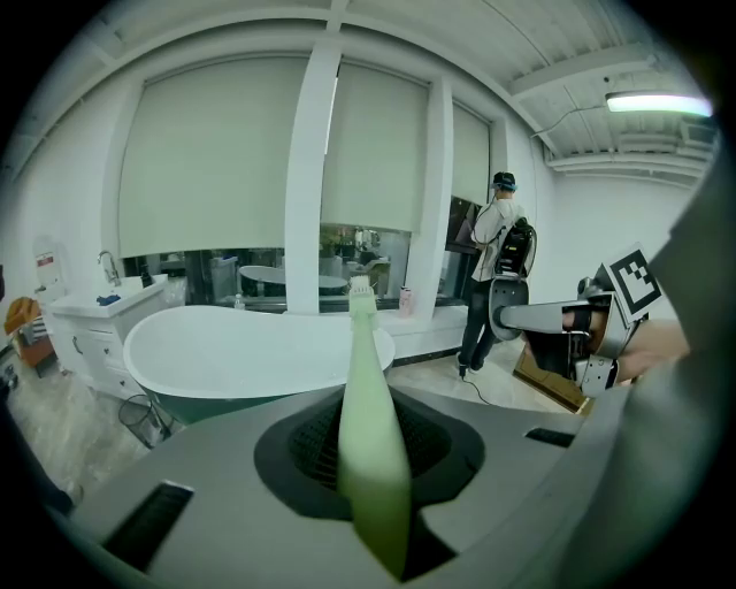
Camera distance of point (514, 260)? Reply in plain English.
The photo places point (514, 260) at a depth of 100.5 cm.
Camera distance of the tub @ (219, 350)? Reply in plain English.
The photo places the tub @ (219, 350) at a depth of 78.3 cm.
Camera distance of point (413, 303)? Reply in plain English.
The photo places point (413, 303) at a depth of 140.5 cm.
Camera distance of point (288, 178)? Reply in plain English.
The photo places point (288, 178) at a depth of 80.9 cm.
Camera distance of point (343, 326)? Reply in plain English.
The photo places point (343, 326) at a depth of 109.4 cm.
Camera distance of point (288, 383)? Reply in plain English.
The photo places point (288, 383) at a depth of 97.7 cm.
Point (288, 383) to the tub @ (219, 350), how far? Reply in plain English.
The distance of point (288, 383) from the tub @ (219, 350) is about 45.9 cm.
